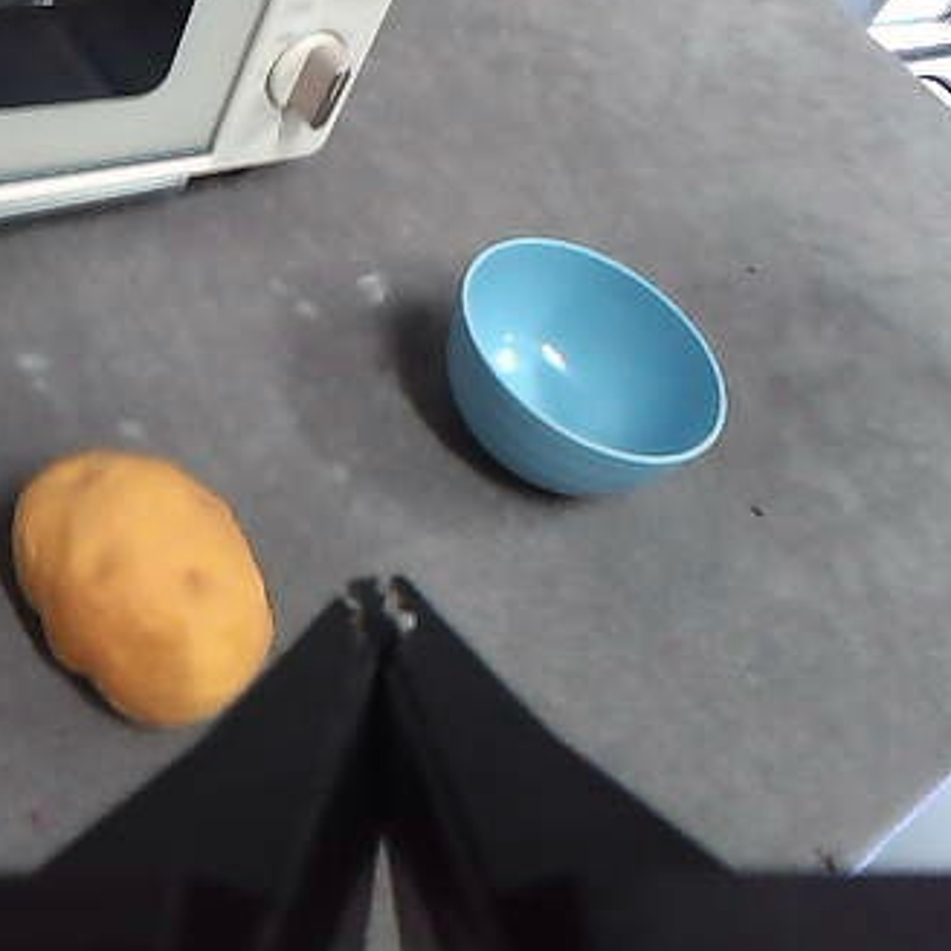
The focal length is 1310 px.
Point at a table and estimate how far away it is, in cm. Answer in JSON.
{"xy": [819, 323], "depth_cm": 72.3}
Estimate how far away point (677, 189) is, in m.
0.765
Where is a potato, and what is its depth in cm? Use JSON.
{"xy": [143, 584], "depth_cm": 38.7}
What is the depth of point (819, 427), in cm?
65.6
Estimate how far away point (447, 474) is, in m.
0.533
